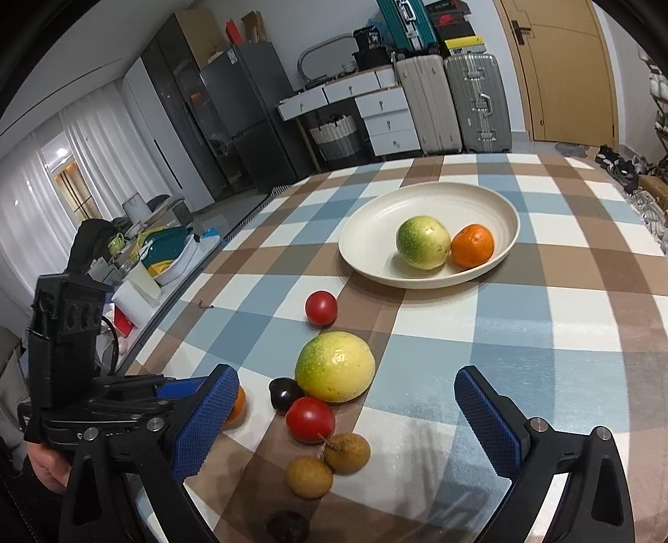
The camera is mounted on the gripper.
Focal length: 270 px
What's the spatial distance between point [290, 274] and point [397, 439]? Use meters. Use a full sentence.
Taking depth into account, point [290, 274] and point [397, 439] are 0.234 m apart.

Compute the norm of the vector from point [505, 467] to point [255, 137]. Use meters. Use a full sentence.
The distance separating point [505, 467] and point [255, 137] is roughly 2.456 m.

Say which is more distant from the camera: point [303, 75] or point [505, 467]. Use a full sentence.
Measured from the camera, the farther of point [303, 75] and point [505, 467] is point [303, 75].

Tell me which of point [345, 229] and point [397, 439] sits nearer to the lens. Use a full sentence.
The nearer to the camera, of point [345, 229] and point [397, 439], is point [397, 439].

